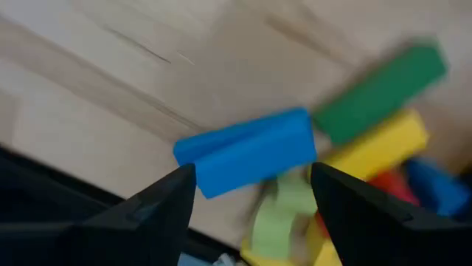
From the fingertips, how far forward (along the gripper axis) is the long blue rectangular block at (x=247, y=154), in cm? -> 3.1 cm from the fingertips.
